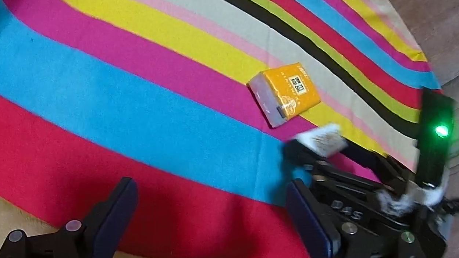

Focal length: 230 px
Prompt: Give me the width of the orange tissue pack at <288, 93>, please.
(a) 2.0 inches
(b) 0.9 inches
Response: a

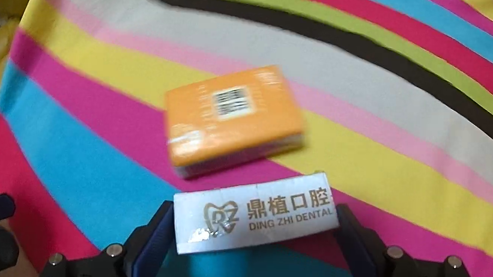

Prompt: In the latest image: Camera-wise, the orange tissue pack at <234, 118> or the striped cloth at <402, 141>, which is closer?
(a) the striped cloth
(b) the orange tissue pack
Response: b

